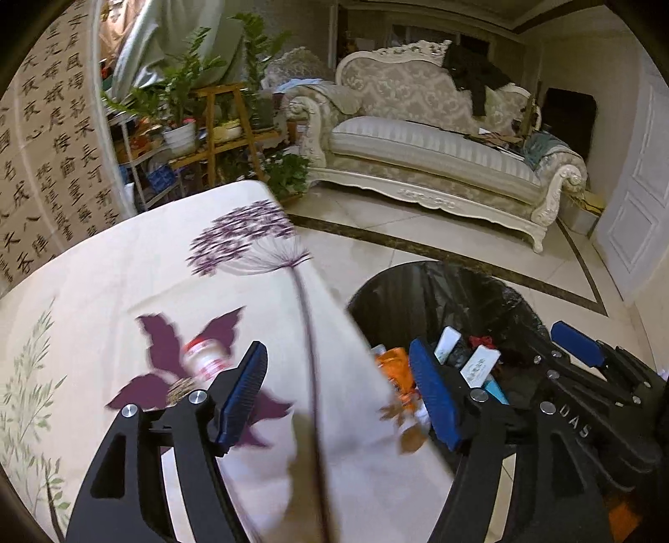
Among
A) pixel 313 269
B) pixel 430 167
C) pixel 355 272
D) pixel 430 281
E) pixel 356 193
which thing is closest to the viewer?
pixel 313 269

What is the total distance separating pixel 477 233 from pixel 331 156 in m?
0.988

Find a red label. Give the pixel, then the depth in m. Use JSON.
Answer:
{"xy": [202, 359], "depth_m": 0.123}

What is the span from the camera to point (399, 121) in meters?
1.359

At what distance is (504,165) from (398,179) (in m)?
0.623

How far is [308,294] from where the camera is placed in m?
0.187

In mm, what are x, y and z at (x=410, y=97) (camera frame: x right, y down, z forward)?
(529, -1322, 1455)

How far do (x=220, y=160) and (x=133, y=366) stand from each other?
117.8 centimetres

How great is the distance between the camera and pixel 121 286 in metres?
0.186

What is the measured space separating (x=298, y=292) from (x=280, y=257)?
0.044 m

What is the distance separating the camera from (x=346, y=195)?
1.572 metres

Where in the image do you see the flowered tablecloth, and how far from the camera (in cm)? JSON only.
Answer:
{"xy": [125, 275], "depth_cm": 19.7}

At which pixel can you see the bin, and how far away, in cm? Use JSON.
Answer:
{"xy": [443, 292], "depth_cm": 33.2}

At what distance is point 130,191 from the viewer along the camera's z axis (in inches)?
28.47

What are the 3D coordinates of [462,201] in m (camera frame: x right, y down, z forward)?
(0.714, -0.452, 1.294)

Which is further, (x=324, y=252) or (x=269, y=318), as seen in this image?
(x=324, y=252)

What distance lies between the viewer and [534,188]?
3.394ft

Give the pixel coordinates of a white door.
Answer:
(644, 183)

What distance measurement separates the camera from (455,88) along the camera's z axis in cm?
130.4

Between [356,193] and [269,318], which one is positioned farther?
[356,193]

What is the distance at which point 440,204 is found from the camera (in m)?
1.358
